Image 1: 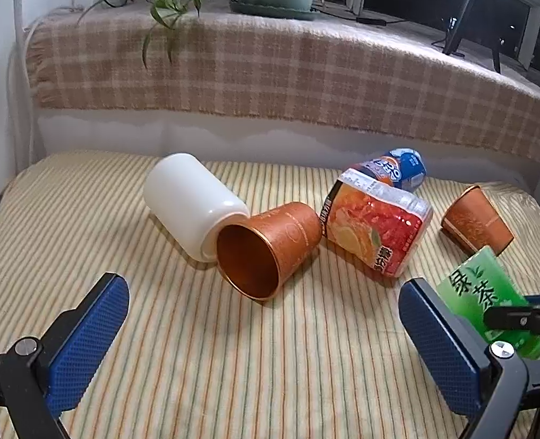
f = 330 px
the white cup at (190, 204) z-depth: 11 in
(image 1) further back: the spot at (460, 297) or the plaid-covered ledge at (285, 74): the plaid-covered ledge at (285, 74)
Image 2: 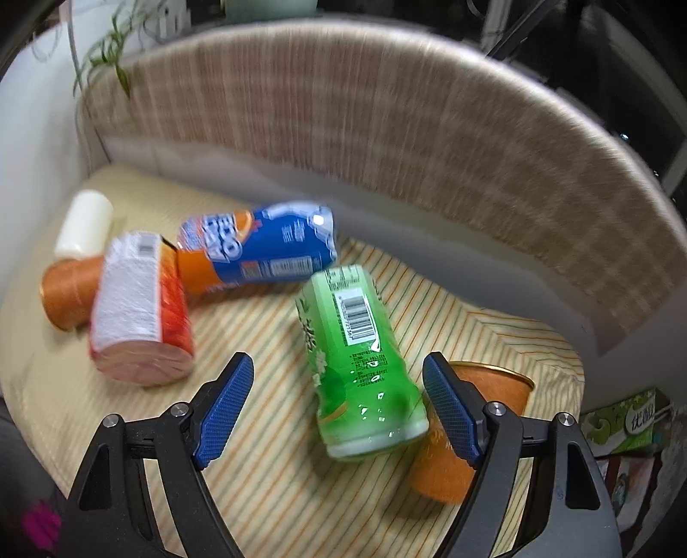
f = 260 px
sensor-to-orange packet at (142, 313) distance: 5 in
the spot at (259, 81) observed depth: 6 in
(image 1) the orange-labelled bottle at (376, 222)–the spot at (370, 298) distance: 3 in
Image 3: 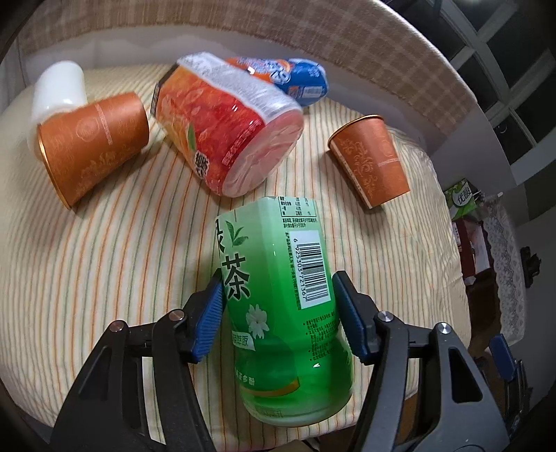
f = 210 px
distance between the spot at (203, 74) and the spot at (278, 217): 4 in
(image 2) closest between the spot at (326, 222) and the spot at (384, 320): the spot at (384, 320)
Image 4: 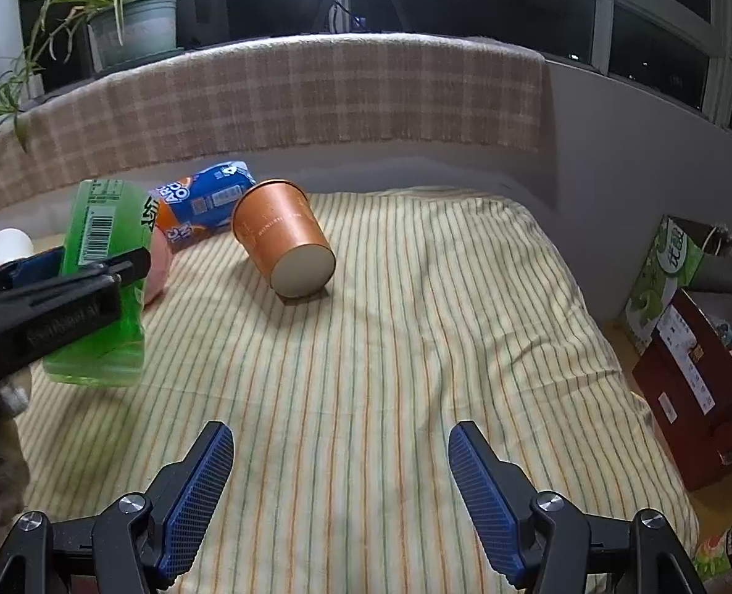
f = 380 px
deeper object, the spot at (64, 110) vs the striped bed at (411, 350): the spot at (64, 110)
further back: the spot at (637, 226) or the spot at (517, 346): the spot at (637, 226)
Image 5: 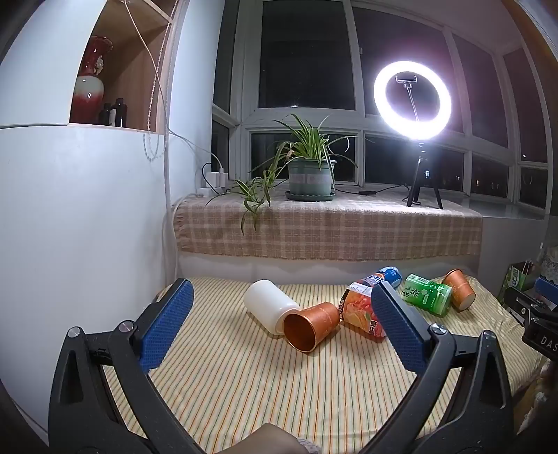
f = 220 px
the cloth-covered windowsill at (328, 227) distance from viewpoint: 20 in
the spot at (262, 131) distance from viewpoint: 46 in
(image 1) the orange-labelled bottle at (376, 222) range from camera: 11 in
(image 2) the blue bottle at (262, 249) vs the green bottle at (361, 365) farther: the blue bottle
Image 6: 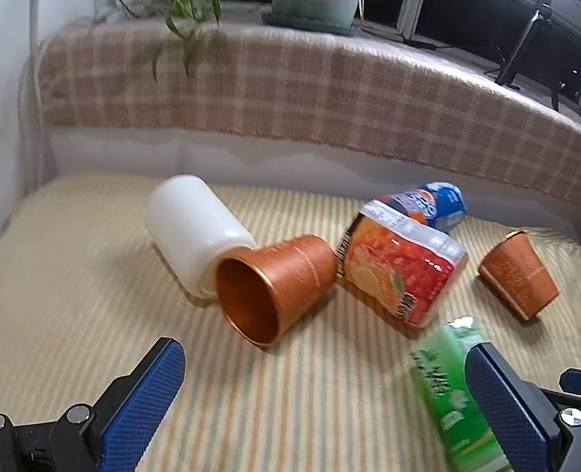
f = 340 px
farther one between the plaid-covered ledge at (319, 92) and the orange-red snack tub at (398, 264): the plaid-covered ledge
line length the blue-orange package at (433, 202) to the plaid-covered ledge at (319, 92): 7 in
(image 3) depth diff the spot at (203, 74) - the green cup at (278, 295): 1 in
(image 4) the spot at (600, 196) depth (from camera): 19 in
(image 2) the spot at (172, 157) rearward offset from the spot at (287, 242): 4 in
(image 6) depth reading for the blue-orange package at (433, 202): 14 in
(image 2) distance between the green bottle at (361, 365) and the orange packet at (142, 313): 5 in
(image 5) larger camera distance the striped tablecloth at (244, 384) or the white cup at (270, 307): the white cup
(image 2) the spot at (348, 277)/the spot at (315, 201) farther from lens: the spot at (315, 201)
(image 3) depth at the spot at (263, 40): 8 in
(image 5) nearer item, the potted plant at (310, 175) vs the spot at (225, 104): the potted plant at (310, 175)
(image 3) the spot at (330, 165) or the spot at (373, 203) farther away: the spot at (330, 165)
